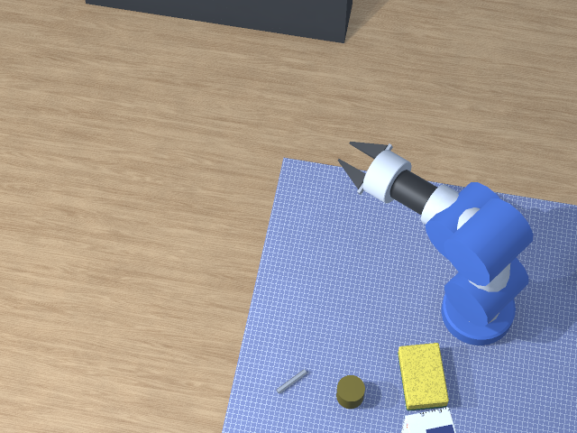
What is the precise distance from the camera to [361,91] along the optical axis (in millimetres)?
3277

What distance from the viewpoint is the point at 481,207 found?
200.1 cm

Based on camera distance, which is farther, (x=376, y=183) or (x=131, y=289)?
(x=131, y=289)

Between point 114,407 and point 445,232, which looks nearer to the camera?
point 445,232

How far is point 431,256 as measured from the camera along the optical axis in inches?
87.04

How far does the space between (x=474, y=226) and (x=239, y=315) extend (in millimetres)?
1161

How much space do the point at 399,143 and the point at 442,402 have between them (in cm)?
125.5

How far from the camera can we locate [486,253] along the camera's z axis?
1.885m

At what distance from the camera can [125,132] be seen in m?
3.218

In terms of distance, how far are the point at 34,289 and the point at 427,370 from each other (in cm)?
127.5

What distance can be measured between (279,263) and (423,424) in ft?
1.580

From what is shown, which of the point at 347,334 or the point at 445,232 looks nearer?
the point at 445,232

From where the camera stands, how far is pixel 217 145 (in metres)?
3.198

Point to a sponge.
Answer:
(423, 376)

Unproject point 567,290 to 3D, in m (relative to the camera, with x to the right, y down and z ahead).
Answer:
(0.503, 0.134, 2.178)

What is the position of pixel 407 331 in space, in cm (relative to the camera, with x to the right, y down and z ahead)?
(21.0, 20.4, 214.2)

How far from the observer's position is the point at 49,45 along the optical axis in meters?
3.352

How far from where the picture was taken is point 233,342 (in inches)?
115.55
